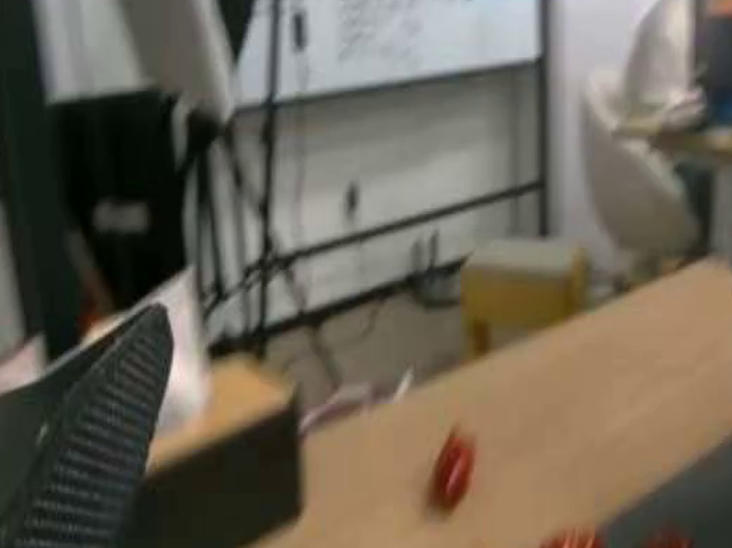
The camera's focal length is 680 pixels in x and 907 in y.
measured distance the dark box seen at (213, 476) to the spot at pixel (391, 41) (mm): 2268
